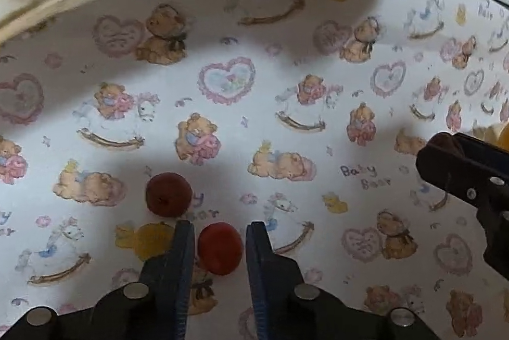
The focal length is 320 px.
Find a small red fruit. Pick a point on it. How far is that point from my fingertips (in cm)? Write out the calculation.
Where the fingertips would meet: at (215, 230), depth ≈ 13.1 cm
Small red fruit: at (219, 248), depth ≈ 15.3 cm
Ahead = object depth - fingertip depth = 15.3 - 13.1 = 2.2 cm
Right of the fingertips ≈ 0.2 cm
Down from the fingertips ≈ 1.5 cm
Straight-line distance = √(ahead² + right² + down²) = √(2.2² + 0.2² + 1.5²) = 2.7 cm
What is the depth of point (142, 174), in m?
0.205
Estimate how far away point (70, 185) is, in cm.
19.4
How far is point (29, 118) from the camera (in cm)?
17.5
